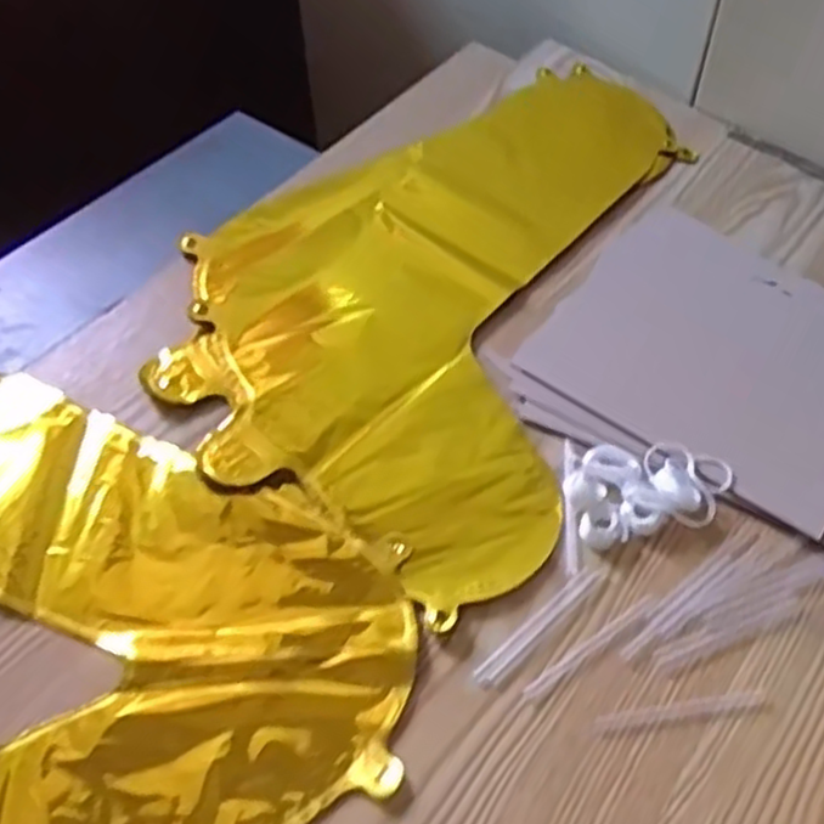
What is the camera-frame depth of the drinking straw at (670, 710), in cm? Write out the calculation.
Edges: (594, 726), (766, 697)
Actual size across the line of sight: about 7.8 cm
Size in the image = sqrt((766 - 594)^2 + (726 - 697)^2) = 174 px
Focal length: about 890 px
Depth = focal length * actual size / size in the image = 890 * 7.8 / 174 = 39.9 cm
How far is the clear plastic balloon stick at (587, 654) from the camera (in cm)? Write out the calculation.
Edges: (523, 699), (653, 598)
Actual size across the line of sight: about 7.6 cm
Size in the image = sqrt((653 - 523)^2 + (699 - 598)^2) = 165 px
Depth = focal length * actual size / size in the image = 890 * 7.6 / 165 = 41.0 cm
